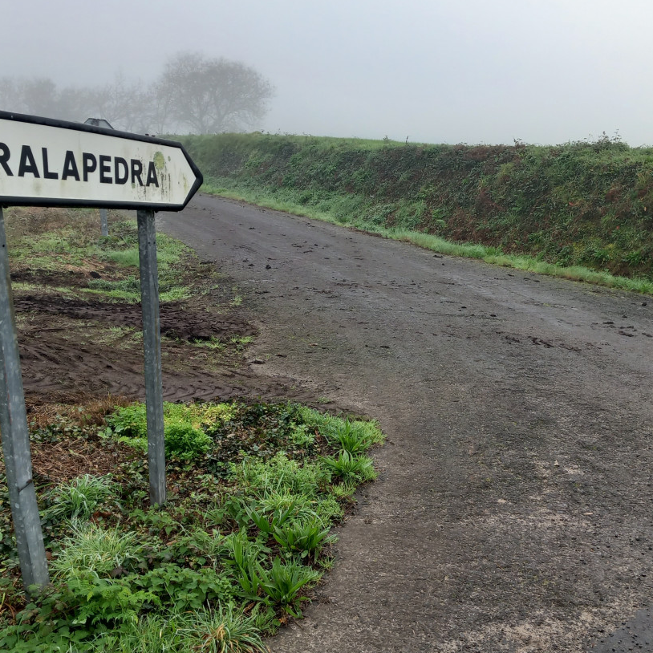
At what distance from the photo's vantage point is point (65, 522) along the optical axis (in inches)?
141

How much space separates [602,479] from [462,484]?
1101mm

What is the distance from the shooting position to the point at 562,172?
1796 cm

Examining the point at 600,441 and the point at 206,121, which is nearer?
the point at 600,441

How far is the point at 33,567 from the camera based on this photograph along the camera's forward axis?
2784 mm

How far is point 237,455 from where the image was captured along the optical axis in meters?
4.63

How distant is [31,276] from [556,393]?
28.9ft

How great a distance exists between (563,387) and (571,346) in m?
1.70

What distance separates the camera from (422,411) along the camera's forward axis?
19.1 feet

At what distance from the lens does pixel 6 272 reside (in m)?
2.42

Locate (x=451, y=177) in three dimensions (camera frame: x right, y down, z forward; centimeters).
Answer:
(464, -553, 2192)

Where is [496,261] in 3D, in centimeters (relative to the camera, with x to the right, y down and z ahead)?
(434, -166, 1497)

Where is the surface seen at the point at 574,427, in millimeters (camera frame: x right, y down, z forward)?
(2298, 938, 5423)

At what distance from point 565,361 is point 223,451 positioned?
183 inches

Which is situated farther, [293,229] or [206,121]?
[206,121]

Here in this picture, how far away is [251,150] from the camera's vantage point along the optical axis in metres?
36.7

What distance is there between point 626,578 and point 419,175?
21.4 meters

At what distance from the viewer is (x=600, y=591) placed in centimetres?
326

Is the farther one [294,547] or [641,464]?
[641,464]

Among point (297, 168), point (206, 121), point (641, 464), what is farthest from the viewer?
point (206, 121)

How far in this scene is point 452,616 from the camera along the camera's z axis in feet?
10.1

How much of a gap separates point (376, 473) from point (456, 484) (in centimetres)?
61

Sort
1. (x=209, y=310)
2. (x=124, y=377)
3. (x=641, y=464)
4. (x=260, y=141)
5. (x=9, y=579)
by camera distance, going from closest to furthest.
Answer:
(x=9, y=579), (x=641, y=464), (x=124, y=377), (x=209, y=310), (x=260, y=141)
